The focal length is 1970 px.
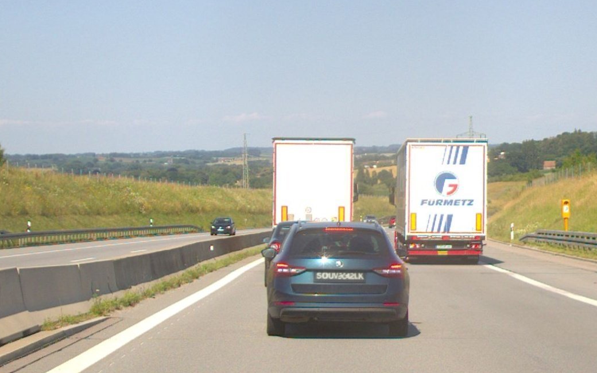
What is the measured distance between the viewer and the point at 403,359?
68.4ft

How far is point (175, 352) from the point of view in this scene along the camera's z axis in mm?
21776

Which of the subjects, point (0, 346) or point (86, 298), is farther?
point (86, 298)

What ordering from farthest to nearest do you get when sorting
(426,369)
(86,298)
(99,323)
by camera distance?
(86,298)
(99,323)
(426,369)

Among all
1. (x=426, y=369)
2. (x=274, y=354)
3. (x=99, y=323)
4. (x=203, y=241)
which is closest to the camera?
(x=426, y=369)

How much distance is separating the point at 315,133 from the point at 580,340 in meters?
37.4

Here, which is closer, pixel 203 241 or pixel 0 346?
pixel 0 346

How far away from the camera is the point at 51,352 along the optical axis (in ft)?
69.8

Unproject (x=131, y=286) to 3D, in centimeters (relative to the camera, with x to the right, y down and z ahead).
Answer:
(-286, 169, 3357)

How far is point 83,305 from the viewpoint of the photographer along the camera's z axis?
2743cm

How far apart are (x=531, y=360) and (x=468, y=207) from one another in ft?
132

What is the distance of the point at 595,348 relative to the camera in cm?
2266

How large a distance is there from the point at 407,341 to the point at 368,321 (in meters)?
0.96

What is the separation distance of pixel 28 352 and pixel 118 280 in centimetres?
1214

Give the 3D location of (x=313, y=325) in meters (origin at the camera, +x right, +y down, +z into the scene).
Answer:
(0.17, 1.62, 22.99)

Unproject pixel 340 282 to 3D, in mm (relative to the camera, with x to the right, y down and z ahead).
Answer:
(479, 1089, 22444)

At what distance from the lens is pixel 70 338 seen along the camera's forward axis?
75.3ft

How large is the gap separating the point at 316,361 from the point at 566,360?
2.75 meters

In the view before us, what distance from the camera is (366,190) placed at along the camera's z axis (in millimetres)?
61144

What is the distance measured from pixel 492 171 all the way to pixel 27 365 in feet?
139

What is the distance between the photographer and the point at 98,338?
23707 mm

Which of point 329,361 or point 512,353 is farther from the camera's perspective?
point 512,353

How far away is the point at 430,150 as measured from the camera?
198 ft
